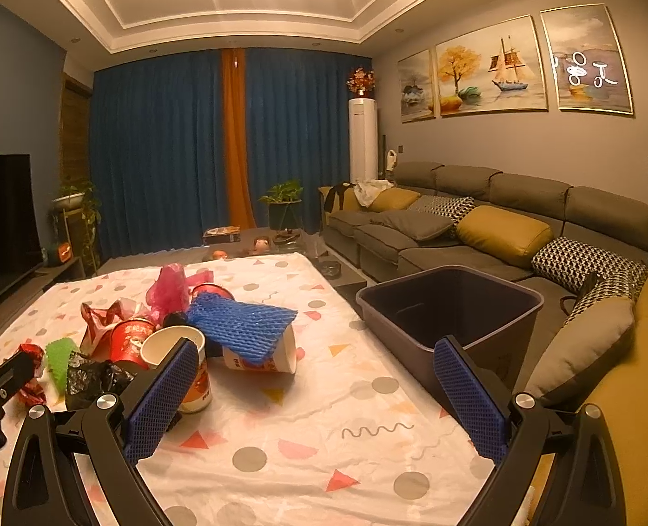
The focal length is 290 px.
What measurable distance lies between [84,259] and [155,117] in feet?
5.982

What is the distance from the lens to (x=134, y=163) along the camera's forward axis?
8.678 ft

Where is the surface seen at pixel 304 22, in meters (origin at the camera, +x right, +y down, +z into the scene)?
(-0.189, -2.721, 2.401)

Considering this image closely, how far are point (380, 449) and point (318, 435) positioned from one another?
61 mm

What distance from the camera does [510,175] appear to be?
166.6 centimetres

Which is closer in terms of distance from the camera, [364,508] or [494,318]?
[364,508]

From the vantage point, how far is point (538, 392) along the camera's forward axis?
0.420 metres

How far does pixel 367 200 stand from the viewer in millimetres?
2728

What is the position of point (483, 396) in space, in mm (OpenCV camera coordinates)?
(47, 39, 69)

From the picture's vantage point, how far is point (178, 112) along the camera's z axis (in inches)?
104.98

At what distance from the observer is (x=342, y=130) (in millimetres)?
3374

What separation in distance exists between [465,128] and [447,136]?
0.250m

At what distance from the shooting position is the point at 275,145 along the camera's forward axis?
317.2 cm

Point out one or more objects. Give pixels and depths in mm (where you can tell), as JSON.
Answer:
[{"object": "paper cup", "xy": [201, 391], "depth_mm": 258}, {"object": "sofa", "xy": [451, 259]}, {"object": "blue netting", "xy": [241, 325], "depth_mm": 316}, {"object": "dark grey bin", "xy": [449, 311], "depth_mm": 507}]

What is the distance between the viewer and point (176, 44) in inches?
85.51

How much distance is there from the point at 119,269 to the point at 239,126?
2.081 m

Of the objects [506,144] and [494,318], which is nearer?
[494,318]

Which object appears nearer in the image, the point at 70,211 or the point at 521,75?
the point at 521,75
